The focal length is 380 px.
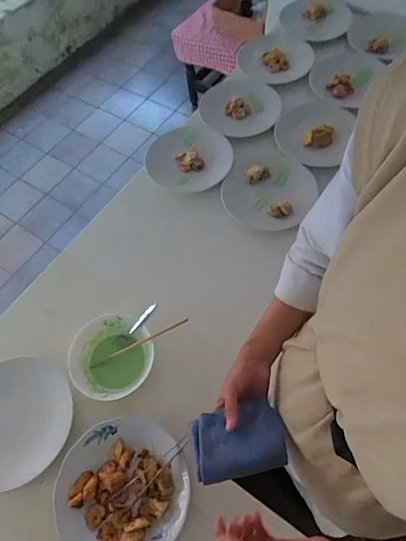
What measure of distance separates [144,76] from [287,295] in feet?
6.769

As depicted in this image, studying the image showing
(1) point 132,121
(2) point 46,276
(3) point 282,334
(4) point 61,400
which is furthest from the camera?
(1) point 132,121

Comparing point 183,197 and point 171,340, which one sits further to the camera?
point 183,197

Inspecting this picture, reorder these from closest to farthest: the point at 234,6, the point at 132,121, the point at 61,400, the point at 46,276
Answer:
the point at 61,400 < the point at 46,276 < the point at 234,6 < the point at 132,121

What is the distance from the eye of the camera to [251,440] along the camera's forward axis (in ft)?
1.525

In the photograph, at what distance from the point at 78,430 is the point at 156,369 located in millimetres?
162

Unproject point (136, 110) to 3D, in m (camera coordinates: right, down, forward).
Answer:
(-0.366, -0.878, 2.060)

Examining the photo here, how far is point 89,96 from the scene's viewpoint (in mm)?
2200

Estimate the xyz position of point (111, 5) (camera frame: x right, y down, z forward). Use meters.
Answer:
(-0.566, -1.647, 2.332)

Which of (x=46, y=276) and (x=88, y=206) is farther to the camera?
(x=88, y=206)

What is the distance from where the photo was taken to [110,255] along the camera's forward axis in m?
0.824

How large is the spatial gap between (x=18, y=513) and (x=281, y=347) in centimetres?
48.1

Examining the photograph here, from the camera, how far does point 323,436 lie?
1.335 feet

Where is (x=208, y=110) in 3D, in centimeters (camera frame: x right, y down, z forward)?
(1.3, -40.2, 93.9)

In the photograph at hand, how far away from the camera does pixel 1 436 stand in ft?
1.937

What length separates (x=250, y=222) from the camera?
81.8cm

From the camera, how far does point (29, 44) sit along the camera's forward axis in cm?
214.9

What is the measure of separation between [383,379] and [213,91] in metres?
0.880

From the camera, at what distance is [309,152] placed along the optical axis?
0.855 m

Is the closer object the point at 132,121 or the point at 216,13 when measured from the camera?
the point at 216,13

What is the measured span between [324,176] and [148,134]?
4.626 feet

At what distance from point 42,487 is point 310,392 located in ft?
1.529

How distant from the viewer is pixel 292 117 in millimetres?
901
